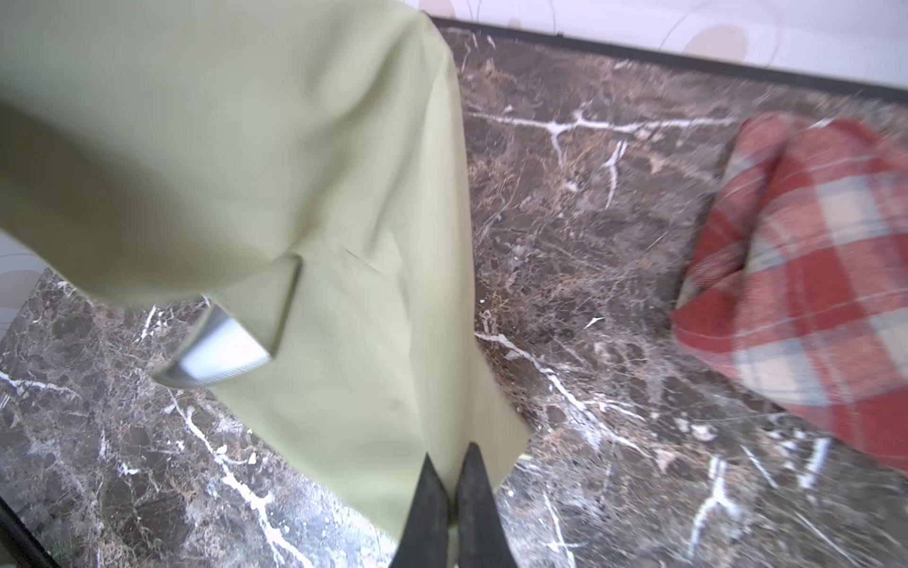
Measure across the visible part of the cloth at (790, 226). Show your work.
Physical size ~ 22.0 cm
Edge pixels: (790, 115), (790, 410)
Size in the image = 410 - 115 = 295 px
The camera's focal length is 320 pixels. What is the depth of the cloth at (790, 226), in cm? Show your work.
Distance from the camera = focal length * physical size / size in the image = 320 * 22.0 / 295 = 23.9 cm
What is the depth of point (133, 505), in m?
0.337
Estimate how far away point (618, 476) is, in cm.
25.4
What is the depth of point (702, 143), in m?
0.303
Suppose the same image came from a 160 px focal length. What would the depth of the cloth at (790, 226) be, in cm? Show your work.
Distance from the camera = focal length * physical size / size in the image = 160 * 22.0 / 295 = 11.9 cm
